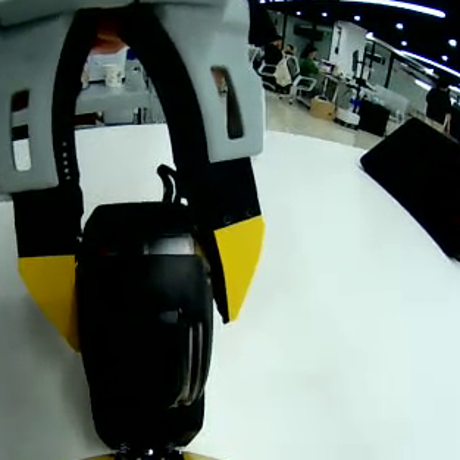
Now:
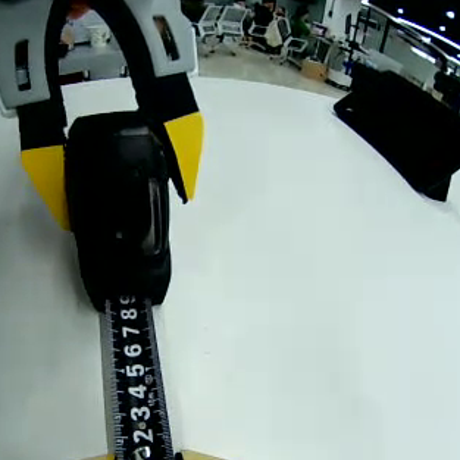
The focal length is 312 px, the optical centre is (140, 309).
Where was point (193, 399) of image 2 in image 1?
out of view
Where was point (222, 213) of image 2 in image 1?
[262, 307]
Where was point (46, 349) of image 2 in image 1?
out of view
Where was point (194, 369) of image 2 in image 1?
out of view
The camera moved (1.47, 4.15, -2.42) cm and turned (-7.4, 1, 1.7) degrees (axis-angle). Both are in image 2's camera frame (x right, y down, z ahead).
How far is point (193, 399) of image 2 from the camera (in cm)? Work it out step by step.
Same point in image 1: out of view, so can't triangulate
Depth ~ 14.3 cm
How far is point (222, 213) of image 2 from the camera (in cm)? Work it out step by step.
Same point in image 1: (262, 307)
Lens distortion: too large to triangulate
Depth ~ 21.2 cm
